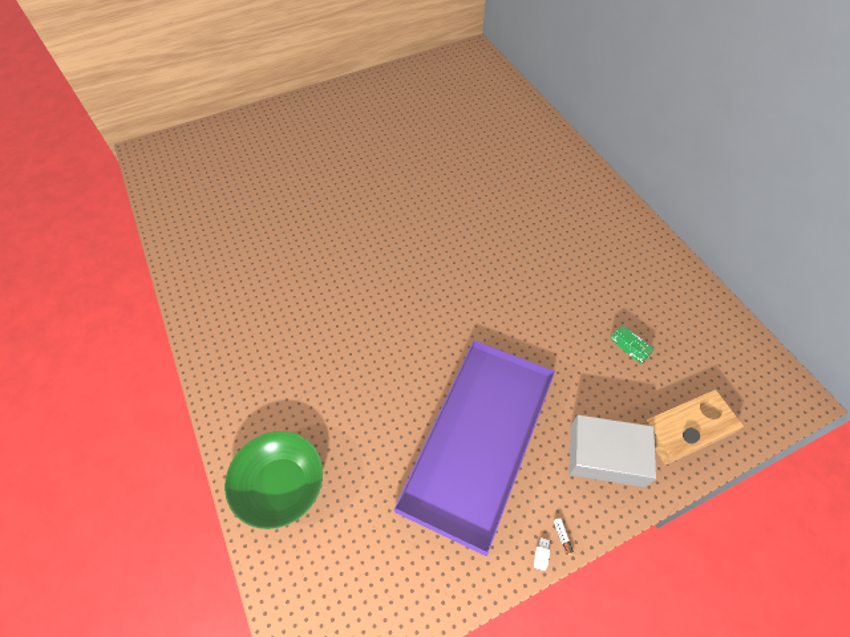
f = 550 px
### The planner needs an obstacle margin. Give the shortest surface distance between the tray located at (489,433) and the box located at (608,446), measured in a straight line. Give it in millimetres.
48

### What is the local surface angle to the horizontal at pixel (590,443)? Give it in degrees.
0

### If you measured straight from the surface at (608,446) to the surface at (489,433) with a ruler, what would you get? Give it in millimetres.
165

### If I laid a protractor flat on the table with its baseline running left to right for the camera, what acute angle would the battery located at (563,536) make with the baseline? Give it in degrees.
75

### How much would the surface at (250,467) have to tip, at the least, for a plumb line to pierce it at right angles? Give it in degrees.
35

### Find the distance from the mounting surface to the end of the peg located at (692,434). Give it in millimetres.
8

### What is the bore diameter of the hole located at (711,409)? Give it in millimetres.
31

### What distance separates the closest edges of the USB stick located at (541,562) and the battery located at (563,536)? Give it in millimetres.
15

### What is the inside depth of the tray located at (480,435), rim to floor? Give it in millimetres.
20

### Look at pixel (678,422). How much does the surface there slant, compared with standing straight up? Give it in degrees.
89

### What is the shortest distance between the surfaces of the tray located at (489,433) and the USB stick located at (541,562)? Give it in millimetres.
55

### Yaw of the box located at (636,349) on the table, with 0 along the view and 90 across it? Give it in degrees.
41

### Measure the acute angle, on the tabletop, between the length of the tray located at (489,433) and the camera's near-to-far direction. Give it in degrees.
26

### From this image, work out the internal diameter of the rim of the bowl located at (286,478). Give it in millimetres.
128

